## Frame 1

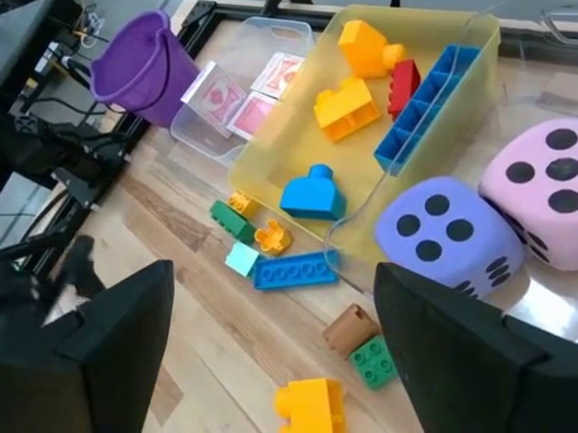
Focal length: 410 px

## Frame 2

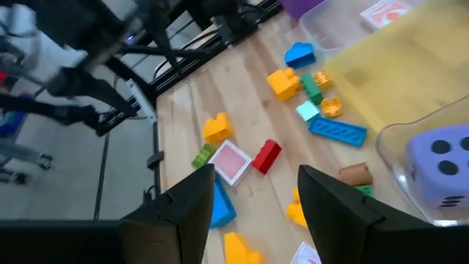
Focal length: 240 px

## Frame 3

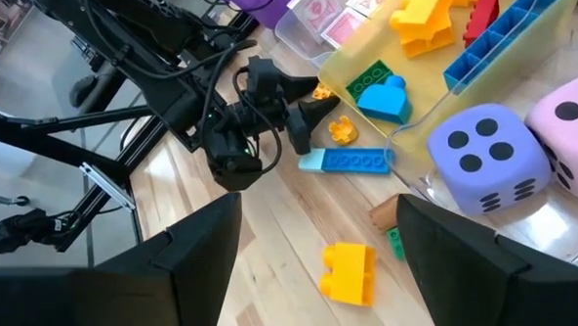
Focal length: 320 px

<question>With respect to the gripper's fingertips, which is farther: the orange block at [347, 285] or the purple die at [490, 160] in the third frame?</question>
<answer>the orange block</answer>
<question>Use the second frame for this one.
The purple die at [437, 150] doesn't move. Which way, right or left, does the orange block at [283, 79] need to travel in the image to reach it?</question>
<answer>right</answer>
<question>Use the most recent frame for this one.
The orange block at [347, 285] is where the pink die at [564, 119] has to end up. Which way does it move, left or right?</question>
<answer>left</answer>
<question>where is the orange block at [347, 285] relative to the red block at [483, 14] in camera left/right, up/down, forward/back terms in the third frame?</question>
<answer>16.8 cm left, then 31.1 cm down, then 2.6 cm back</answer>
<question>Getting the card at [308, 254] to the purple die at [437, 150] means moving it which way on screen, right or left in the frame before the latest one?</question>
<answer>right</answer>
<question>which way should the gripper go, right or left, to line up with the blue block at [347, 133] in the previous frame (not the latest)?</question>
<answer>right</answer>
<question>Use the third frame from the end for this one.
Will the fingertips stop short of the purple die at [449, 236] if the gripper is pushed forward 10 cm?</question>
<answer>yep</answer>
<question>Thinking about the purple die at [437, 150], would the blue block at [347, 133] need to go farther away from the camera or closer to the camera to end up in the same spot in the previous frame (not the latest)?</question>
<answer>closer</answer>
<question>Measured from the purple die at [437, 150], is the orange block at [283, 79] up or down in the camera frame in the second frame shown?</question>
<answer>up</answer>
